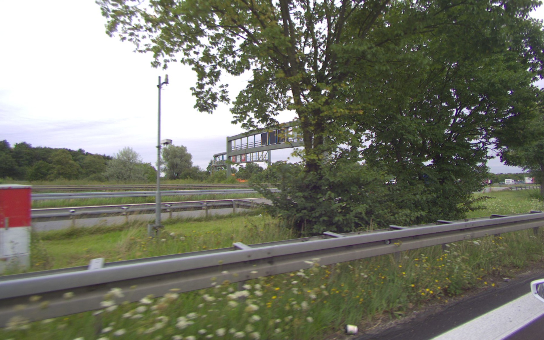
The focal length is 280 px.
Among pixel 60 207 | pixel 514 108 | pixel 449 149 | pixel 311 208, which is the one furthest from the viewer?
pixel 449 149

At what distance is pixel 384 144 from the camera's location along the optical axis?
411 inches

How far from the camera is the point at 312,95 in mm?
5565

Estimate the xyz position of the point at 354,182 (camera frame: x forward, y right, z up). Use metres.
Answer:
(5.03, 1.46, -0.19)

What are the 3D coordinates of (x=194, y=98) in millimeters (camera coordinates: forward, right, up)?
(6945, -1972, 1769)

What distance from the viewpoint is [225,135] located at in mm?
47399

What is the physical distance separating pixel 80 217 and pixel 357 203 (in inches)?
291

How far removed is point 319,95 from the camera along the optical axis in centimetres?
546

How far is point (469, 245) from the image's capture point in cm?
504

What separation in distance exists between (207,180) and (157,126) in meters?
38.0

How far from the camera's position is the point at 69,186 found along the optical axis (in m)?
27.8

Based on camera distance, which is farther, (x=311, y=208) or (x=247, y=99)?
(x=247, y=99)

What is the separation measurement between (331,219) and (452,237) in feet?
6.44

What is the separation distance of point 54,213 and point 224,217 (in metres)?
5.02

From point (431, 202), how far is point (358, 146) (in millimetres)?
6142

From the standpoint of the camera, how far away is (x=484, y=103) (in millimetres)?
9568

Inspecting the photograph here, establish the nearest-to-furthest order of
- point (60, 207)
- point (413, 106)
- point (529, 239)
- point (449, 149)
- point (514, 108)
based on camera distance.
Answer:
1. point (529, 239)
2. point (60, 207)
3. point (514, 108)
4. point (449, 149)
5. point (413, 106)

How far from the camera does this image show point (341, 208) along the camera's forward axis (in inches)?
210

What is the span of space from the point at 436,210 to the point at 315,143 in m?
6.22

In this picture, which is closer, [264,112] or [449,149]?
[264,112]

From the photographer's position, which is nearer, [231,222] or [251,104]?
[251,104]

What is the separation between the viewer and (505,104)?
8.77 metres

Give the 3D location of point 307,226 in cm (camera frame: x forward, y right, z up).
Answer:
(526, 62, -99)
